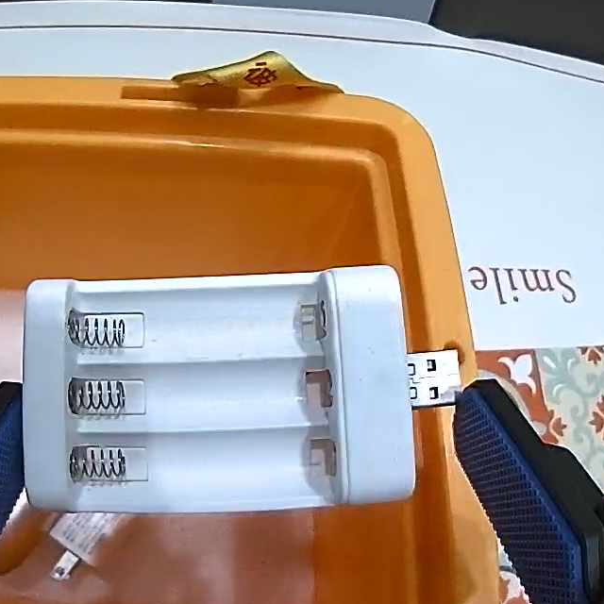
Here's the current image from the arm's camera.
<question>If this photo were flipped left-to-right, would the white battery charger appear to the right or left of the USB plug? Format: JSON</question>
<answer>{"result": "right"}</answer>
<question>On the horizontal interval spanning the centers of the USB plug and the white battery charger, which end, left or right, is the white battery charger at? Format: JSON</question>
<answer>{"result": "left"}</answer>
